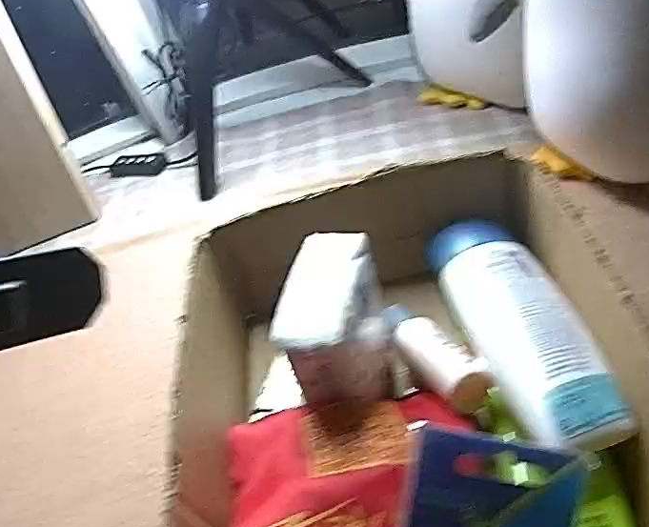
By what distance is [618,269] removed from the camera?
28.4 cm

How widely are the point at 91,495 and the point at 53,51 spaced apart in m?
0.452

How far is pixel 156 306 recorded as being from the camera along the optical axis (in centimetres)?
36.6

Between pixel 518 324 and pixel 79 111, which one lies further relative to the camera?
pixel 79 111

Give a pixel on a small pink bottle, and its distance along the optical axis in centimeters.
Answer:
(439, 358), 22.6 centimeters

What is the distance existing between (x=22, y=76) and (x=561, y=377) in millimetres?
443

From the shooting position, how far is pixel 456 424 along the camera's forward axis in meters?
0.207

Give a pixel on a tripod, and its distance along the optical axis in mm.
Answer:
(206, 53), 424 mm

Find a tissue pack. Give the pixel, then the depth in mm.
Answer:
(325,292), 206 mm

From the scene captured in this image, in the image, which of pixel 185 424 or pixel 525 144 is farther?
pixel 525 144

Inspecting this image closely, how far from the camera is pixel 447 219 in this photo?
0.294 meters

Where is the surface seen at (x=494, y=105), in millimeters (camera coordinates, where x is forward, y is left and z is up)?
(444, -132, 131)

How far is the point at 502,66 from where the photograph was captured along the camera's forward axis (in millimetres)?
395

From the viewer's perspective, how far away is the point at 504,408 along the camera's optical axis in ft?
0.681

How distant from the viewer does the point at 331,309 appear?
199mm

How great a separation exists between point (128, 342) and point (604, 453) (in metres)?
0.276

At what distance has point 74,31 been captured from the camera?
51.3 centimetres

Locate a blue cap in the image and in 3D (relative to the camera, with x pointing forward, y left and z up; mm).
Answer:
(472,239), at (274, -69, 13)

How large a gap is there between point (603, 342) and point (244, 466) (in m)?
0.152

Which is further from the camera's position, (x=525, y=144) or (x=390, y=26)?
(x=390, y=26)

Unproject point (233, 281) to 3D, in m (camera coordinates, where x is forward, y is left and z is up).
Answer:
(0.303, 0.047, -0.009)
